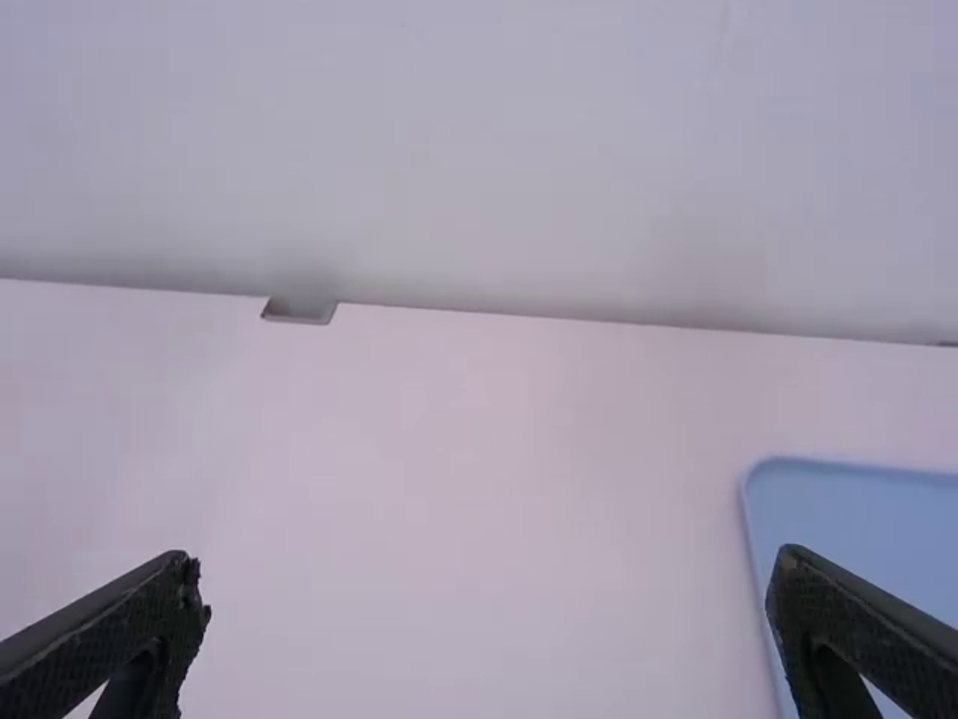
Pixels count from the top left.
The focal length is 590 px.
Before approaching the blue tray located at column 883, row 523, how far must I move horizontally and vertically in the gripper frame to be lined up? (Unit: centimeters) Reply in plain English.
Move 25.4 centimetres right and 17.8 centimetres down.

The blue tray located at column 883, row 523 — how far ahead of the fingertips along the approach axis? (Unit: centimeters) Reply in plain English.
Around 21.9 centimetres forward.

